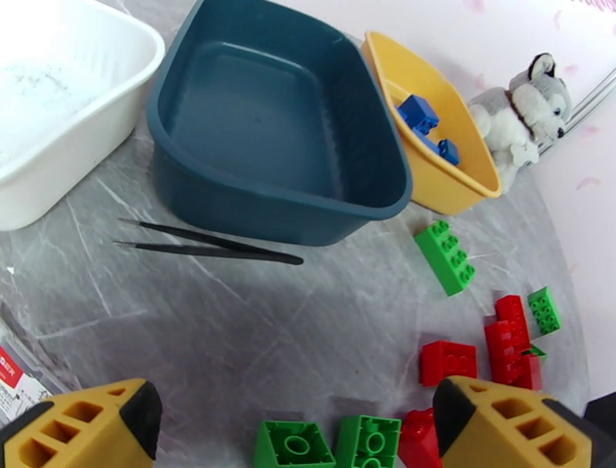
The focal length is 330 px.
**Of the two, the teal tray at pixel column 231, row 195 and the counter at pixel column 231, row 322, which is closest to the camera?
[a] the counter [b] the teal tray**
b

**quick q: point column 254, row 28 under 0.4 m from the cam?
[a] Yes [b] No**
a

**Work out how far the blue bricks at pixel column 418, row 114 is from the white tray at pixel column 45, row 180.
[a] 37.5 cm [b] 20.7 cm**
a

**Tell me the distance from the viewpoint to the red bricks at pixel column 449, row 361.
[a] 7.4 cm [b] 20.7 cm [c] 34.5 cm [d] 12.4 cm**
b

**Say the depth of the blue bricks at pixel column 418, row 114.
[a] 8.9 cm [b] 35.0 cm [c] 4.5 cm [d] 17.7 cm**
b

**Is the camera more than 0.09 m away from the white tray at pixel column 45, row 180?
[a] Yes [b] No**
a

